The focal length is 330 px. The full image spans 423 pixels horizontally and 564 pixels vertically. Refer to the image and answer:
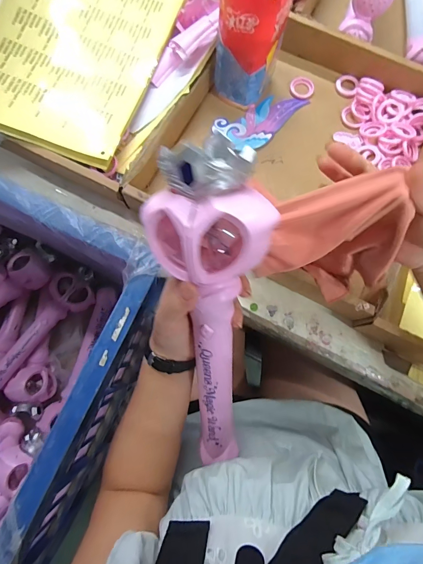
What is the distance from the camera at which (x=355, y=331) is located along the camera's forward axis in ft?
1.407

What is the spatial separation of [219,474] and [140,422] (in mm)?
96

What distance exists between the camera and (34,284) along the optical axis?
27.85 inches

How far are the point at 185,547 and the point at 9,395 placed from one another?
0.581m

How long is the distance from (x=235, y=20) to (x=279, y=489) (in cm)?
49.9

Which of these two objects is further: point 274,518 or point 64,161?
point 64,161

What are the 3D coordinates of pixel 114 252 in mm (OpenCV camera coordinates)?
(-105, -32, 353)

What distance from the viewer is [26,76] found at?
0.429 metres

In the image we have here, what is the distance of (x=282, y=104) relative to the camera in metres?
0.506

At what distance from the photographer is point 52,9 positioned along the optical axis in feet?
1.475

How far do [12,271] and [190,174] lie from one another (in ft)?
2.068

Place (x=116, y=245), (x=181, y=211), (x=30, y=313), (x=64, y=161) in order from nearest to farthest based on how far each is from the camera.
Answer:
(x=181, y=211) → (x=116, y=245) → (x=64, y=161) → (x=30, y=313)

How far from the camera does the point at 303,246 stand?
30.7cm

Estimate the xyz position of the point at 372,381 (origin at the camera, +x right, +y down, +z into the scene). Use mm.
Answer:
(207, 128, 422)

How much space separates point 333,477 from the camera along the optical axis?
1.162ft

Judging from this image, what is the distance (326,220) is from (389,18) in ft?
1.660

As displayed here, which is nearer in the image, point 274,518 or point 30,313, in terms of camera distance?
point 274,518

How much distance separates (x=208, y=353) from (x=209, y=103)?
40.0 cm

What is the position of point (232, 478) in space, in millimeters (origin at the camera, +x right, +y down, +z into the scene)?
(19, 177, 294)

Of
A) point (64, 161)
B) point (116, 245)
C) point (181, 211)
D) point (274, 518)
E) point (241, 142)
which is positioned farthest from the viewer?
point (241, 142)

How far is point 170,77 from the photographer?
478 millimetres

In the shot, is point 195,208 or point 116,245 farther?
point 116,245

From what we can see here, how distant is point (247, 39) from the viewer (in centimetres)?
39.6
